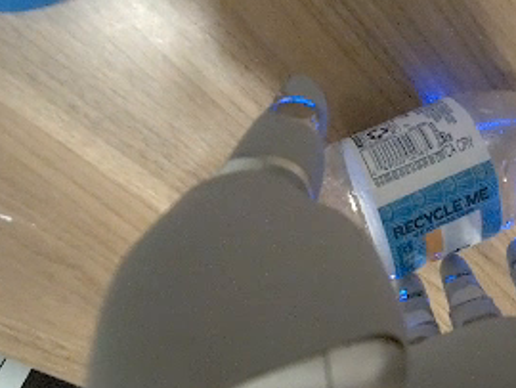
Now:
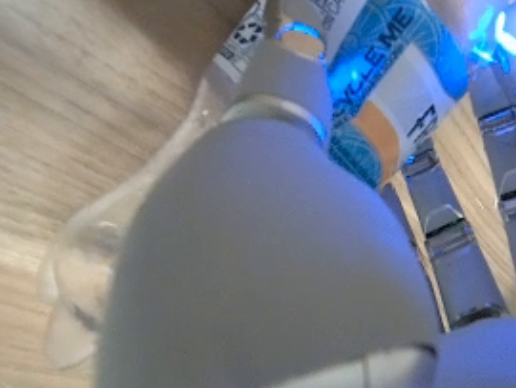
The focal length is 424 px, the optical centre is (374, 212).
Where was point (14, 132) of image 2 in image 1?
[193, 117]
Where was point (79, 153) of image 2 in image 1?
[230, 139]
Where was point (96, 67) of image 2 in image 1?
[250, 76]
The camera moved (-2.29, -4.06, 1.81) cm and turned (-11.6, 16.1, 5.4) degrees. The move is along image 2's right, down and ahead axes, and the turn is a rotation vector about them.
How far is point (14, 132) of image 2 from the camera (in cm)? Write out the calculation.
Same point in image 1: (193, 117)
Lens distortion: small, but non-square pixels can throw off triangulation
Estimated depth ≈ 13.0 cm
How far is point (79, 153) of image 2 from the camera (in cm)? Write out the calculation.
Same point in image 1: (230, 139)
Lens distortion: small, but non-square pixels can throw off triangulation
Estimated depth ≈ 14.3 cm
